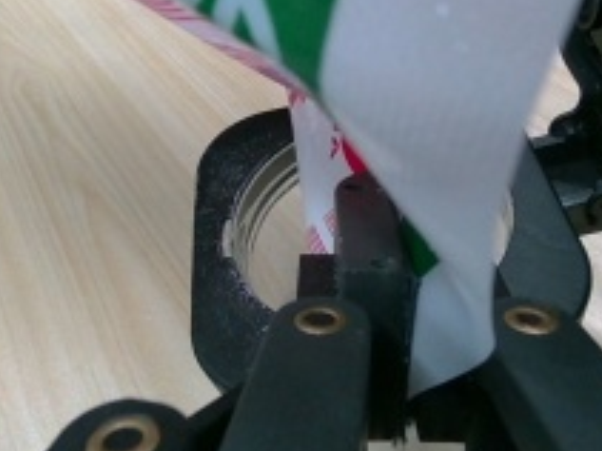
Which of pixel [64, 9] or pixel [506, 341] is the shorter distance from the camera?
Pixel [506, 341]
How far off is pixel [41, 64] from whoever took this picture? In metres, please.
About 0.336 metres
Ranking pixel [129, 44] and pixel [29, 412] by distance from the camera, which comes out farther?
Pixel [129, 44]
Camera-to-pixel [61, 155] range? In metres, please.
About 0.286 metres
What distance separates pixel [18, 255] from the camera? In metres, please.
About 0.253 metres
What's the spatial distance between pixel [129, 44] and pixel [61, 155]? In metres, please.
About 0.081 metres
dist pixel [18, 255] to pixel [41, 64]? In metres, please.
About 0.132 metres
